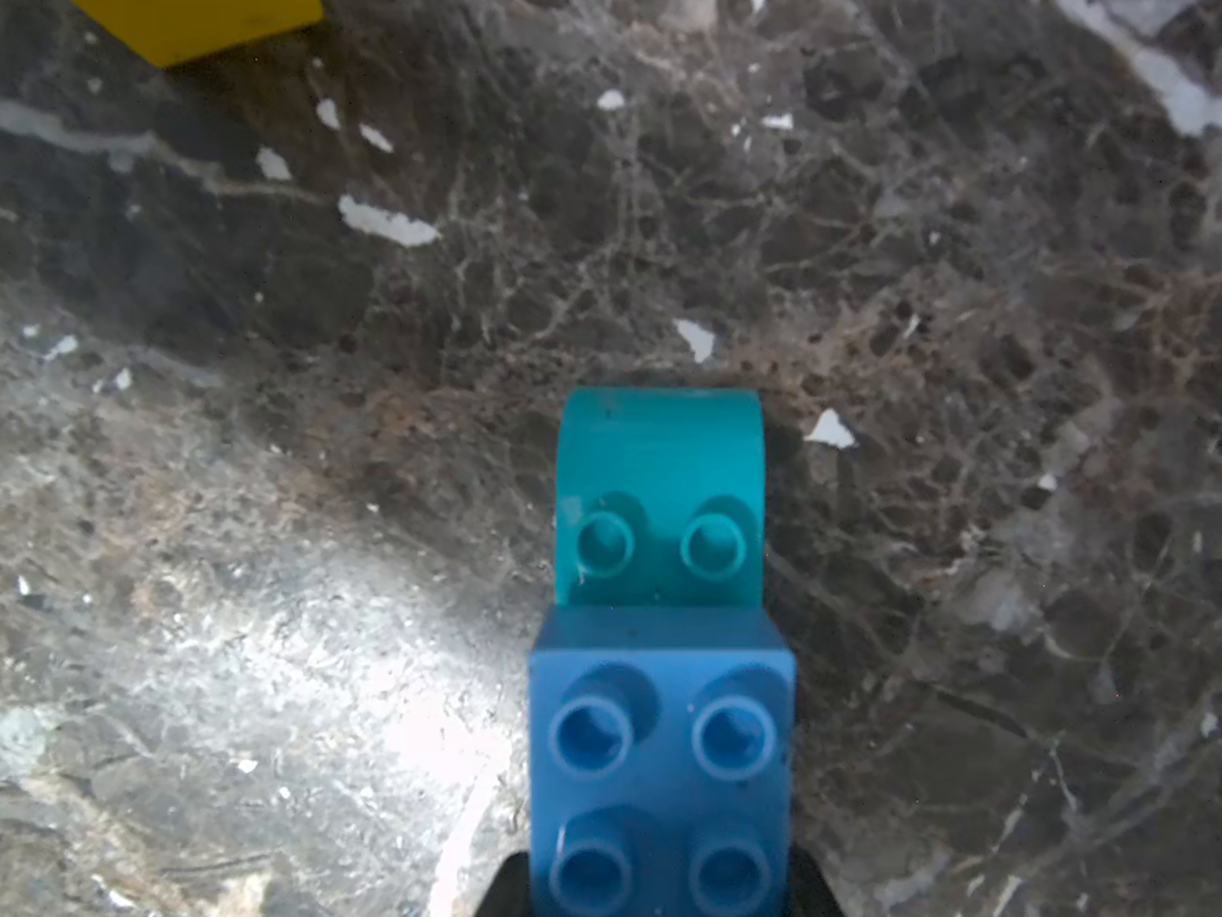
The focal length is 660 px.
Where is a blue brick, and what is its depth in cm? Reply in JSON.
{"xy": [658, 686], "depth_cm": 7.8}
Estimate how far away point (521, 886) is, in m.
0.08
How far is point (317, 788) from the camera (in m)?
0.12
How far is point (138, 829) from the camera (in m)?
0.13
